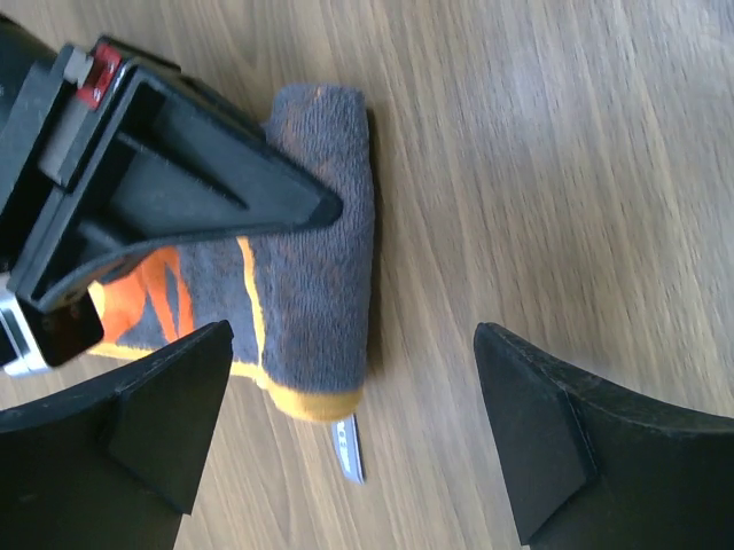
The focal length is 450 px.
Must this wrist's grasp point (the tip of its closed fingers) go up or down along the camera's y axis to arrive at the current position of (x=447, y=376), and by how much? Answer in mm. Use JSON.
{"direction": "down", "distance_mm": 24}

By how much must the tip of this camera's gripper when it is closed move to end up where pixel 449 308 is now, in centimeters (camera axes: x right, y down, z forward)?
(3.8, -0.5, 3.2)

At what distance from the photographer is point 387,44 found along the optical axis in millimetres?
173

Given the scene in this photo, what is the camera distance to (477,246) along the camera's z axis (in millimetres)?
170

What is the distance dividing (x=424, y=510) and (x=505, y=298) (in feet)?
0.364

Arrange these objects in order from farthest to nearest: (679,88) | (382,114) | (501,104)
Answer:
1. (382,114)
2. (501,104)
3. (679,88)

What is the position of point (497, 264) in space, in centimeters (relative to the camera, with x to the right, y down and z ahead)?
(4.7, -0.7, 16.8)

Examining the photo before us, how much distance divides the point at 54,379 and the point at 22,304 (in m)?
0.246

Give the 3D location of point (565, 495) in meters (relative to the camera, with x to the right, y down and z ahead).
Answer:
(0.036, 0.040, 0.083)

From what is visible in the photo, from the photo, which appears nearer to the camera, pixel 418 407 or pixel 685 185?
pixel 685 185

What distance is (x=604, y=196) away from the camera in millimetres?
145

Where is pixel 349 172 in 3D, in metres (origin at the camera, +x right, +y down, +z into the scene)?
(-0.008, -0.041, 0.170)

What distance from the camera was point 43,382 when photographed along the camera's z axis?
39.5 cm

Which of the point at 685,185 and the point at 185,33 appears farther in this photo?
the point at 185,33

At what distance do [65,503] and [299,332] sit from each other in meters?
0.110

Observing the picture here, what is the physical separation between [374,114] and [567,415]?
0.461ft

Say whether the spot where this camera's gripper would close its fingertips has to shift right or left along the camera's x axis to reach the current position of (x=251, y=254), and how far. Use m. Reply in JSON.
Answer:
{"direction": "left", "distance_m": 0.046}

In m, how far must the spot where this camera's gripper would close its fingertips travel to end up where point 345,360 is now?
0.032

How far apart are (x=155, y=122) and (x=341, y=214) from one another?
7.2 centimetres

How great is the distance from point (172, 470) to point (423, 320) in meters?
0.112

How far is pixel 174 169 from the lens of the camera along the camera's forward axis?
15.6 cm

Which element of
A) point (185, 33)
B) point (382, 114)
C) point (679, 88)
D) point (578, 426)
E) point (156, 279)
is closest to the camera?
point (578, 426)

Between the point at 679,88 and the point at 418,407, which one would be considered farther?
the point at 418,407

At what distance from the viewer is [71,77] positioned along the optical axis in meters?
0.139

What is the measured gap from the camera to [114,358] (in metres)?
0.323

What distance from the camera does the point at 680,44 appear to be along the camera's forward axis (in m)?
0.127

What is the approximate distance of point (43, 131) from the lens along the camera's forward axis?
144 mm
